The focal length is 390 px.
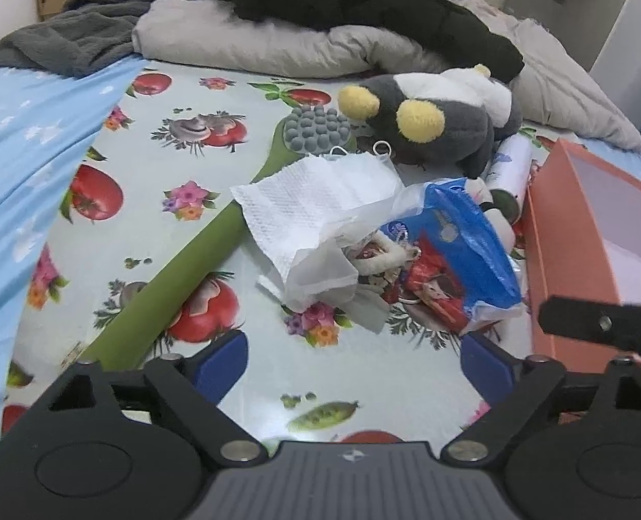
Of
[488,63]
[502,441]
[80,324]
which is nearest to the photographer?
[502,441]

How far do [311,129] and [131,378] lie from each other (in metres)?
0.380

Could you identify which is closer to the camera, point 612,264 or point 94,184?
point 94,184

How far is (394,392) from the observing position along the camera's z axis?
0.953 feet

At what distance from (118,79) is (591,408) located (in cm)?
67.6

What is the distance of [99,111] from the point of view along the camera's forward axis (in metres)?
0.448

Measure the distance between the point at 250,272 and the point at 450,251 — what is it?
0.599ft

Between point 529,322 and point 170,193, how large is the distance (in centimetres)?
40.3

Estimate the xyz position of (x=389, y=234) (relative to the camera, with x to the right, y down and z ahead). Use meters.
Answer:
(0.066, -0.024, 0.364)

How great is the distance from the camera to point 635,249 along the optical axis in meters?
0.471

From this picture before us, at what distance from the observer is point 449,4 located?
0.561 m

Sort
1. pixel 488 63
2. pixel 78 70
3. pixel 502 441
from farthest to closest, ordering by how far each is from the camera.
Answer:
pixel 488 63
pixel 78 70
pixel 502 441

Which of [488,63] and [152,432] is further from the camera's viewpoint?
[488,63]

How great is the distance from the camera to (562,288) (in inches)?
12.44

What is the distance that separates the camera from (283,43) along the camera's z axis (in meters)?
0.590

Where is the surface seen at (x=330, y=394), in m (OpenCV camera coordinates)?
(0.007, 0.102, 0.281)

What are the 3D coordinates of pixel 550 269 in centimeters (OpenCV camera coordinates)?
(23.9, 1.2, 35.2)

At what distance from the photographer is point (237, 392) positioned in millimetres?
268

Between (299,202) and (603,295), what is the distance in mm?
287

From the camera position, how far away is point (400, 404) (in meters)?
0.284

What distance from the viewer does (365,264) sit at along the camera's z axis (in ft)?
1.044

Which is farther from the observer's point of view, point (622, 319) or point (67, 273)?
point (67, 273)

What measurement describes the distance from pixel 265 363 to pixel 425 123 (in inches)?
11.83
